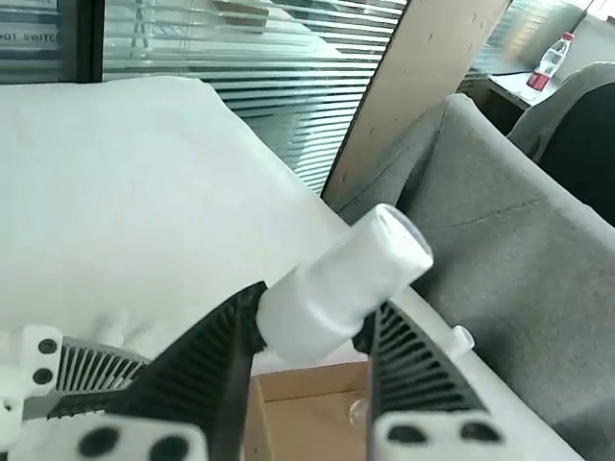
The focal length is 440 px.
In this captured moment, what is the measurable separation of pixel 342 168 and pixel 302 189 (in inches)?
19.45

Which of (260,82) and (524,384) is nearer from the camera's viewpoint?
(524,384)

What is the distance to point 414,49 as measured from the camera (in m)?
0.918

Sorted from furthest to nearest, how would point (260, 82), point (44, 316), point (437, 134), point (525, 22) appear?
point (525, 22)
point (260, 82)
point (437, 134)
point (44, 316)

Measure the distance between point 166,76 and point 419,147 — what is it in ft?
1.295

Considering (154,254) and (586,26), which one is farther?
(586,26)

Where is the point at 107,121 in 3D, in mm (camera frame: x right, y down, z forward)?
(-246, -130, 549)

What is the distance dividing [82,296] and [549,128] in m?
0.665

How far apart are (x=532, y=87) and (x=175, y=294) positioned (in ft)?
3.821

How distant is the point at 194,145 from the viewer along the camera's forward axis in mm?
596

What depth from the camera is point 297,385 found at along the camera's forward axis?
0.371m

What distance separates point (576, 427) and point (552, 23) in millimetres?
1208

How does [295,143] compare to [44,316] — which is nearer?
[44,316]

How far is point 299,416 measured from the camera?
0.377 meters

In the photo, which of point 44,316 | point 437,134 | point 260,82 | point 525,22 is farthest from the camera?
point 525,22

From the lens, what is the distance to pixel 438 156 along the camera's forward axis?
523 millimetres

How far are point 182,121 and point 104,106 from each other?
0.325 ft

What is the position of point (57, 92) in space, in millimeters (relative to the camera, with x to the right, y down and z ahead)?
(-312, -168, 555)

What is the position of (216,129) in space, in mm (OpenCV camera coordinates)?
(-127, -140, 639)

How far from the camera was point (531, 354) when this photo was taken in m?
0.480

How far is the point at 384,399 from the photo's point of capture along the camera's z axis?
3.27 inches

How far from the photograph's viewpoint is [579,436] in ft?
1.540

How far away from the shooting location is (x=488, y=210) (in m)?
0.481
